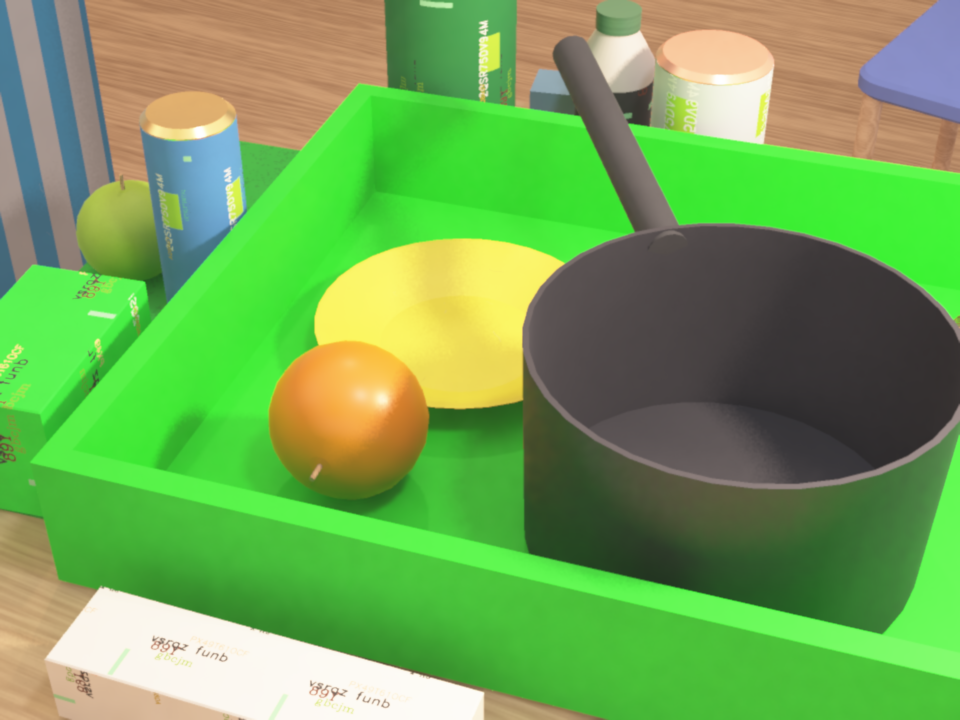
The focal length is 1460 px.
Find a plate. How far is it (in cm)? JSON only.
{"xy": [443, 314], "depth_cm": 87.2}
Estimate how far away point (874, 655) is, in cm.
57.1
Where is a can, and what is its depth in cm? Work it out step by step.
Position in the image: (191, 179)
Endpoints: (151, 201), (243, 187)
Size in the image = sqrt((243 - 151)^2 + (201 - 187)^2) = 93 px
Real size: about 5.2 cm
Distance = focal length * real size / size in the image = 1460 * 5.2 / 93 = 81.6 cm
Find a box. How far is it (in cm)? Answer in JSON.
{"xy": [56, 360], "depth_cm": 72.9}
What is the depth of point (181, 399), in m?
0.768
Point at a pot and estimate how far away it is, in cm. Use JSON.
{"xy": [733, 402], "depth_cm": 79.7}
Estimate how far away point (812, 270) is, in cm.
73.5
